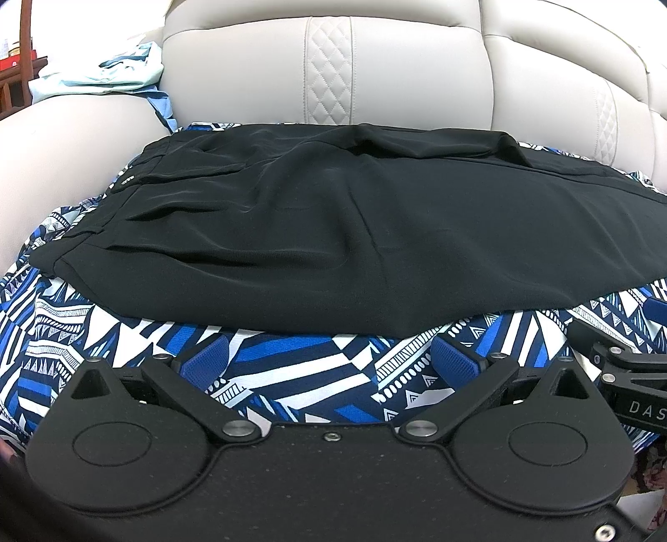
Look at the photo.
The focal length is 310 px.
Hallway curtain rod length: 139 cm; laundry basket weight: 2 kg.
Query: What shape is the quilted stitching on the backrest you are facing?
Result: The stitching forms a pattern of diamonds.
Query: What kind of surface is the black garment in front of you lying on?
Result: It is lying on a blue, white and black patterned fabric spread over a pale sofa.
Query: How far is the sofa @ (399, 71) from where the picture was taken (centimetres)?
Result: 46.6 centimetres
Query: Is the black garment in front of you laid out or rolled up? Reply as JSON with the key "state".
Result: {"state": "laid out"}
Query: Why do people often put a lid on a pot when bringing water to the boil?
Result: A lid keeps heat and steam in, so the water boils sooner.
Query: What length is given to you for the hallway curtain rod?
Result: The hallway curtain rod is 139 cm long.
